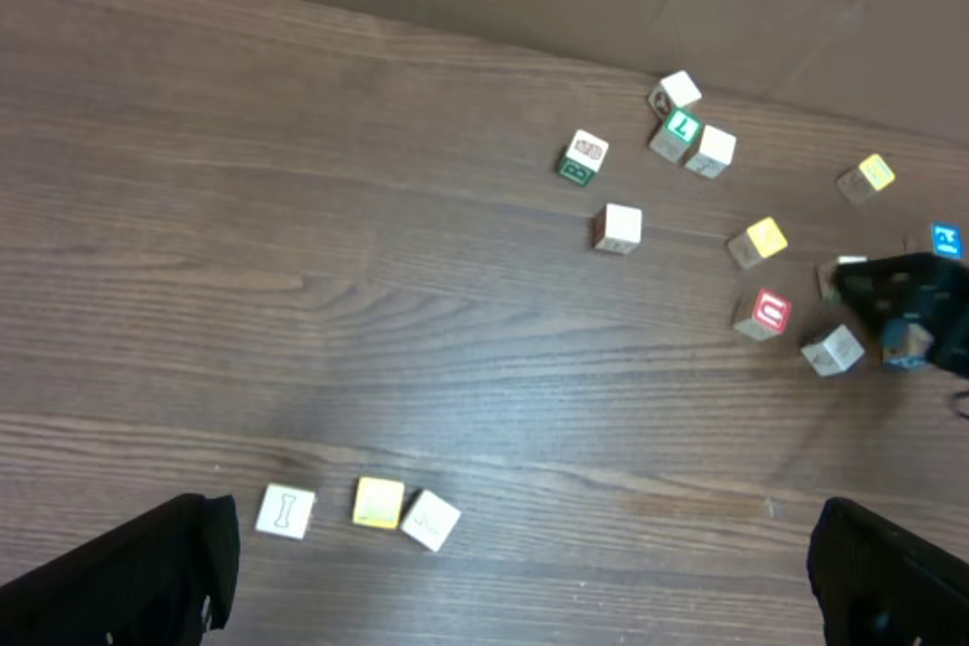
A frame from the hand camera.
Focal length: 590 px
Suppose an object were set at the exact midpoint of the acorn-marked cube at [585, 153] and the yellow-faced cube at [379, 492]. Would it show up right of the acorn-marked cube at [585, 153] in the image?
no
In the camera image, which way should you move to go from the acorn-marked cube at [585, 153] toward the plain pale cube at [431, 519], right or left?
left
